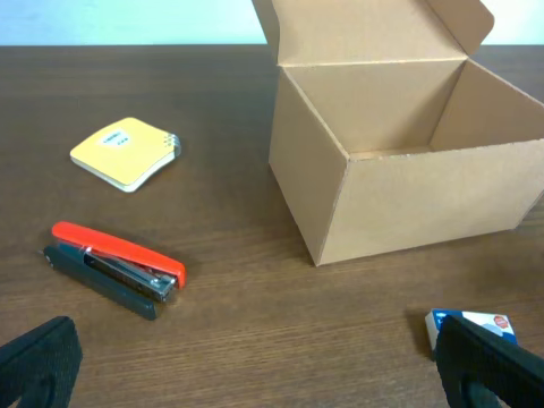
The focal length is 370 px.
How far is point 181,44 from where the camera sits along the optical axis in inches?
22.17

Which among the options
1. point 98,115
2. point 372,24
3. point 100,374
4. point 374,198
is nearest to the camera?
point 100,374

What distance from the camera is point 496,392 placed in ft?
0.24

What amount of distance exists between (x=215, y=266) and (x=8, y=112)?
312 millimetres

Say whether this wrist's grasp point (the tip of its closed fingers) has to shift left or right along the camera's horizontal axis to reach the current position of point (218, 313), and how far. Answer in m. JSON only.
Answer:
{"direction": "left", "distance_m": 0.033}

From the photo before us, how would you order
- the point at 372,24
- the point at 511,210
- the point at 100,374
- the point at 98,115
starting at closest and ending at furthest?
the point at 100,374
the point at 511,210
the point at 372,24
the point at 98,115

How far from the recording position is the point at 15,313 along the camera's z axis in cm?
23.4

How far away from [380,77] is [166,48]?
352 mm

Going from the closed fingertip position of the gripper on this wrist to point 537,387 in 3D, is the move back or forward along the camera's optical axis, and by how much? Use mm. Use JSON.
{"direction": "back", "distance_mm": 32}

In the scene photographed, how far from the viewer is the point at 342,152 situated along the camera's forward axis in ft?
0.71

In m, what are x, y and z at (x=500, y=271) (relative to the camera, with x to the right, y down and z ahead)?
(0.184, 0.054, 0.299)

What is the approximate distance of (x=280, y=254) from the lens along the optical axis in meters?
0.29

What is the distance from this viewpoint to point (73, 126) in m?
0.39

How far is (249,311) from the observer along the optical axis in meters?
0.25

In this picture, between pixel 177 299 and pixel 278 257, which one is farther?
pixel 278 257

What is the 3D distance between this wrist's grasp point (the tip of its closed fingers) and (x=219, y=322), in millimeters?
159

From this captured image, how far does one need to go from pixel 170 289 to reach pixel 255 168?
0.16m

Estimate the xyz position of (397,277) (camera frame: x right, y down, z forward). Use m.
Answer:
(0.096, 0.056, 0.285)

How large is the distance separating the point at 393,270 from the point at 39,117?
394mm

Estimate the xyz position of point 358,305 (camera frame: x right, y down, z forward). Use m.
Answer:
(0.062, 0.073, 0.264)

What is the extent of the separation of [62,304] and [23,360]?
0.20 meters

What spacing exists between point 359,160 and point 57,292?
0.720 ft

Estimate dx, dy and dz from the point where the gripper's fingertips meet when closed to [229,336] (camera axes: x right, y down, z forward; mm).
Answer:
(-24, 52, 143)

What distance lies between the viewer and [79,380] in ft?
0.69

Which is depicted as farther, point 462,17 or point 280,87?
point 462,17

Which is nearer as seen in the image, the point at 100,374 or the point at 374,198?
the point at 100,374

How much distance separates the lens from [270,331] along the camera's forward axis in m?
0.24
